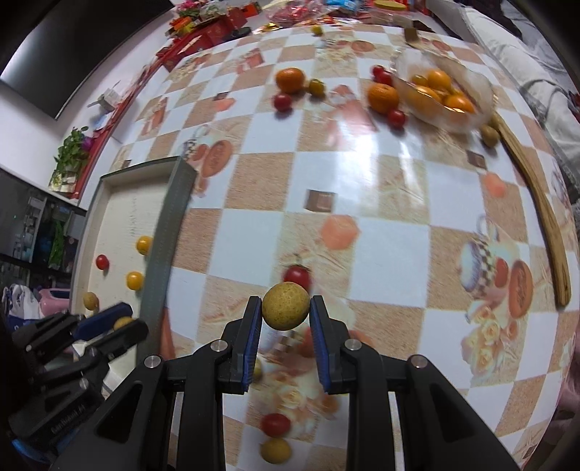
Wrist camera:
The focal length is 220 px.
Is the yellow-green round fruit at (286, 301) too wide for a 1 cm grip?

Yes

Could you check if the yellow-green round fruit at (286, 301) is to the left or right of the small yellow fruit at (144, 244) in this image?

Right

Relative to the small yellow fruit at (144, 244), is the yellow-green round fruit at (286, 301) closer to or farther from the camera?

Closer

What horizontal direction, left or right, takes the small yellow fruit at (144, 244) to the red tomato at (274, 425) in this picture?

Right

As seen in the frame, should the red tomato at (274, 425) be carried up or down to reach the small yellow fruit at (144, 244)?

Up

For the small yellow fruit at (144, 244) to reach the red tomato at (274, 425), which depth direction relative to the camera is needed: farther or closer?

Closer

